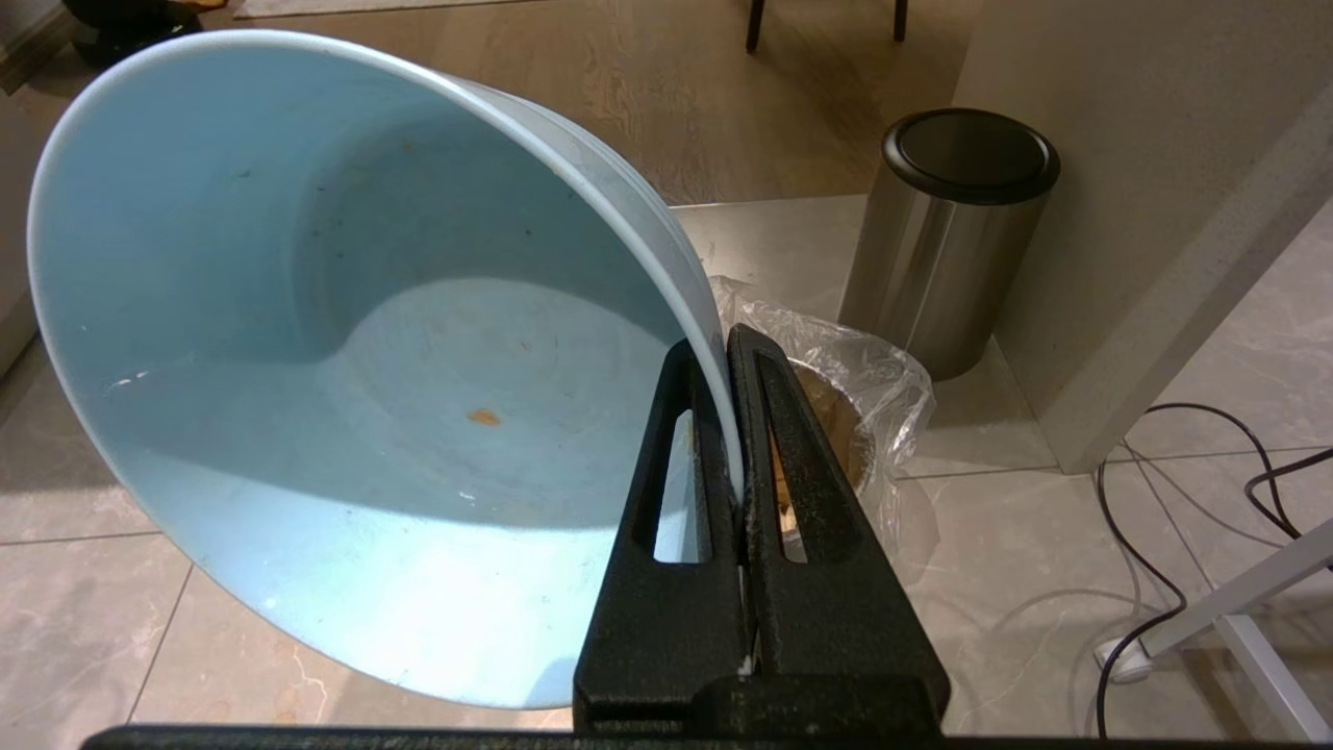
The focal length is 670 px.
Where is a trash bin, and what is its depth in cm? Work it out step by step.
Position in the image: (970, 170)
Endpoints: (868, 204), (1016, 267)
Span in pixels = sqrt((1016 - 868)**2 + (267 - 204)**2) = 161 px
Actual span ~ 19.7 cm
Depth = focal length * actual span / span in pixels = 670 * 19.7 / 161 = 82.0 cm
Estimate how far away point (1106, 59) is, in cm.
72.0
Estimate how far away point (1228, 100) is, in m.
0.582
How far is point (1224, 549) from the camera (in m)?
0.789
